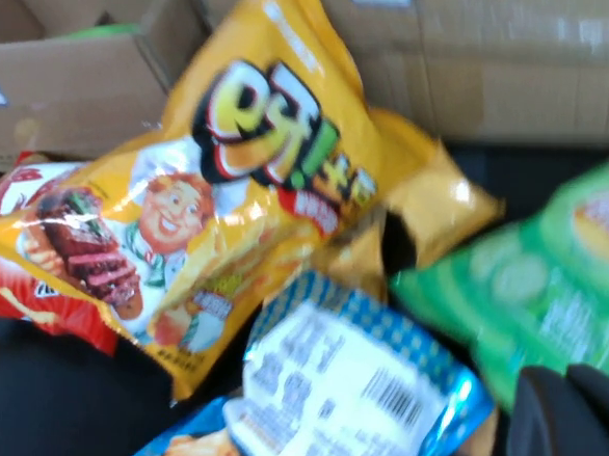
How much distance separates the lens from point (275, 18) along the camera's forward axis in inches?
14.88

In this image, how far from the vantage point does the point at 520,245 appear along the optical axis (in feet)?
1.115

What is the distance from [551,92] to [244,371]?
0.263 meters

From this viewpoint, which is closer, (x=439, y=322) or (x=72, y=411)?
(x=439, y=322)

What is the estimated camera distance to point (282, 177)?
1.215ft

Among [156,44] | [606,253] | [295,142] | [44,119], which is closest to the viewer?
[606,253]

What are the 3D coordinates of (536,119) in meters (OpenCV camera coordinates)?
(0.160, -0.075, 0.439)

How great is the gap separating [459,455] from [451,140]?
0.241 metres

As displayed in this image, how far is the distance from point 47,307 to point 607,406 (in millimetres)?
393

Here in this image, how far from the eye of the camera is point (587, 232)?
33.8cm

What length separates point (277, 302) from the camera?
1.275 ft

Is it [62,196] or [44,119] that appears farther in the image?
[44,119]

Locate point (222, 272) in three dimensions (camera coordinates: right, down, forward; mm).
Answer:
(-49, 27, 376)

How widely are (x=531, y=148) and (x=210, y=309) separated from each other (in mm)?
259

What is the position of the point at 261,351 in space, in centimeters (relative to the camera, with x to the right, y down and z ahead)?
(-2.5, 7.2, 36.6)

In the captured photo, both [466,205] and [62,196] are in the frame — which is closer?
[62,196]

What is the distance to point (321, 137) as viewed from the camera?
381mm

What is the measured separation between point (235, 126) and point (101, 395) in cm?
21.9

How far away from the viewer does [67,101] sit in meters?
0.478

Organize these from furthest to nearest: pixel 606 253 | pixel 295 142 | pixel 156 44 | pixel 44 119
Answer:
pixel 44 119
pixel 156 44
pixel 295 142
pixel 606 253

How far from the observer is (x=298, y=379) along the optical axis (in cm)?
34.3

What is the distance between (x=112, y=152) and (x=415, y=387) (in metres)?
0.216

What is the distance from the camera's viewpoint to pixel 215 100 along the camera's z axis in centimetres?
35.7
